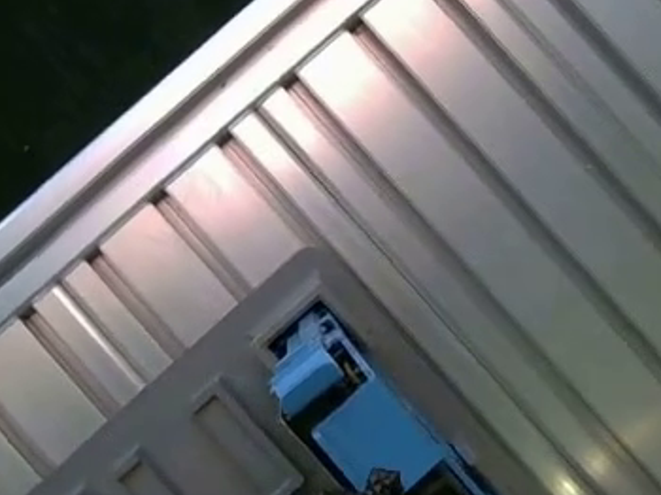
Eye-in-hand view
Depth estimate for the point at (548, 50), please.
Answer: 13.5 inches
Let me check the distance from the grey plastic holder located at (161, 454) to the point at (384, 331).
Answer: 4.4 inches
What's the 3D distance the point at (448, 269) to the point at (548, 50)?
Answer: 4.4 inches
